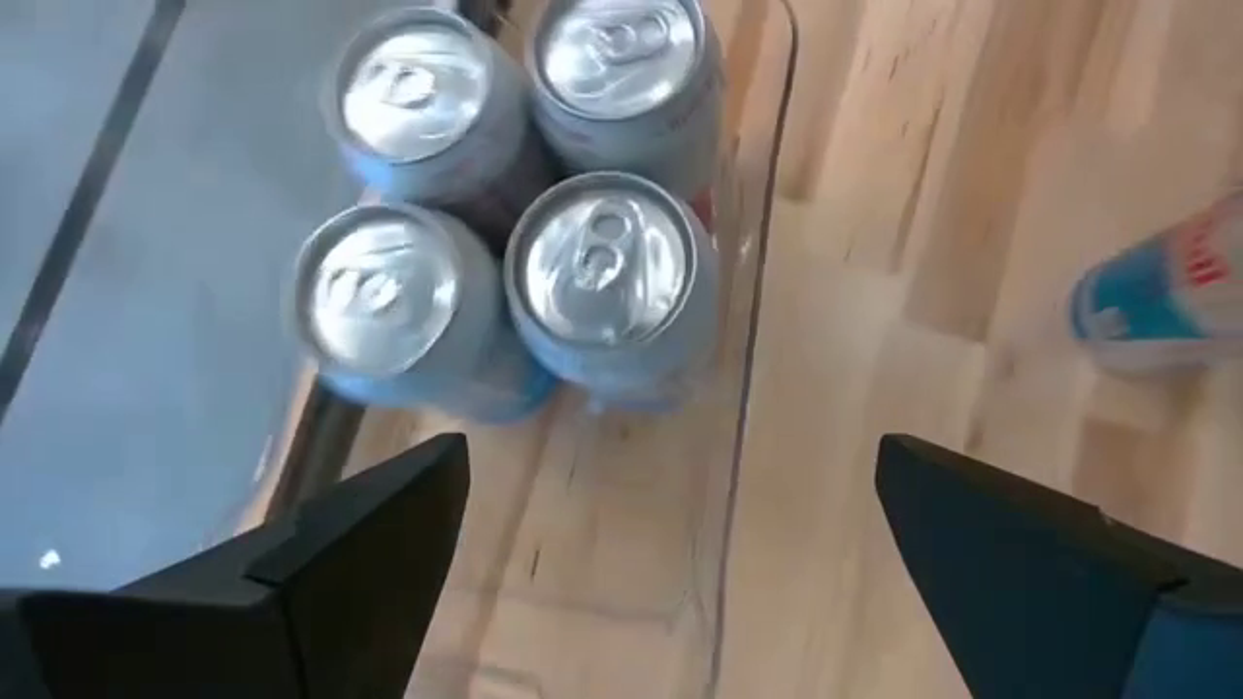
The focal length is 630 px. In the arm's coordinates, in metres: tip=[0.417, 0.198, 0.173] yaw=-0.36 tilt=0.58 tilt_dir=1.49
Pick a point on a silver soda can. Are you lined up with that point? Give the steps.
Silver soda can: at (434, 129)
Spot straight below the gripper: (724, 479)
Error right in the picture ≈ -0.079 m
Error up in the picture ≈ 0.104 m
Picture right, in the arm's axes = (cos(yaw), sin(yaw)) = (cos(-0.36), sin(-0.36)) = (0.936, -0.352)
Picture up, in the arm's axes = (-sin(yaw), cos(yaw)) = (0.352, 0.936)
Move = error right × picture right + error up × picture up = -0.079 × (0.936, -0.352) + 0.104 × (0.352, 0.936) = (-0.037, 0.125) m
Target = tip + move = (0.417, 0.198) + (-0.037, 0.125) = (0.380, 0.323) m
Length of the move = √((-0.037)² + 0.125²) = 0.130 m
Lined up (within 0.02 m)? 0.130 ≥ 0.02, so no
